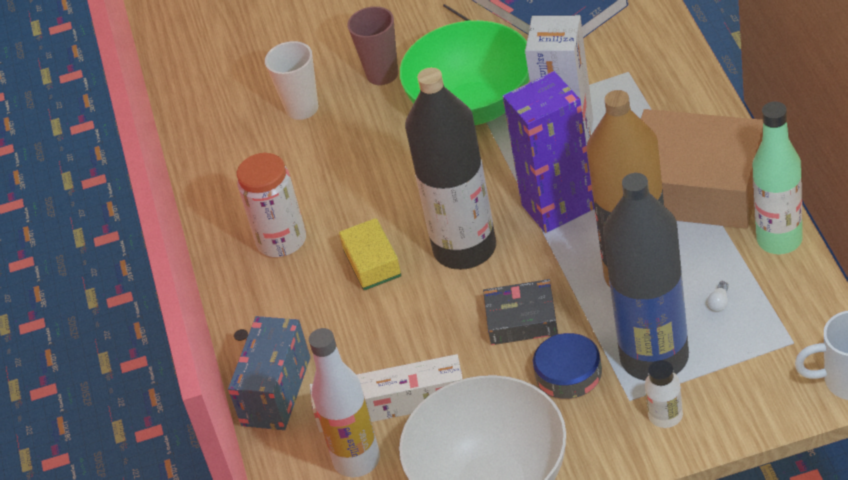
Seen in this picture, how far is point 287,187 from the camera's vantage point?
106.65 inches

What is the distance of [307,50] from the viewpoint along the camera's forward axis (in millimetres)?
2927

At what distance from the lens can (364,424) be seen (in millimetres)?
2450

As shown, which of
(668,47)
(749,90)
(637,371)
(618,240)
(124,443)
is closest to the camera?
(618,240)

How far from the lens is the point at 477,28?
2.953 metres

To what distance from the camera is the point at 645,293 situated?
7.914ft

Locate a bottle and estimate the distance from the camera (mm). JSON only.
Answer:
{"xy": [663, 395], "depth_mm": 2438}

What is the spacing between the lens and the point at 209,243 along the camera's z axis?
111.15 inches

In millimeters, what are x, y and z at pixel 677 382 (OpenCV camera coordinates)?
(306, 172, 2445)

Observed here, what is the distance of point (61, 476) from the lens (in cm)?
352.5

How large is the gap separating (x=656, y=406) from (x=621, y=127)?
1.117 ft

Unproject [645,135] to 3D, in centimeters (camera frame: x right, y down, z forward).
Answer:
(27.0, -12.7, 246.8)

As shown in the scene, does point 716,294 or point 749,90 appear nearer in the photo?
point 716,294

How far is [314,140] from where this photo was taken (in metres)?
2.935

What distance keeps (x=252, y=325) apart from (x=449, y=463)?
32.2 centimetres

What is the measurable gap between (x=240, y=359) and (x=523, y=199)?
1.522 feet

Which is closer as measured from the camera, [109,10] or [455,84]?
[109,10]

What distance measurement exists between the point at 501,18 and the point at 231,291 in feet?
2.070
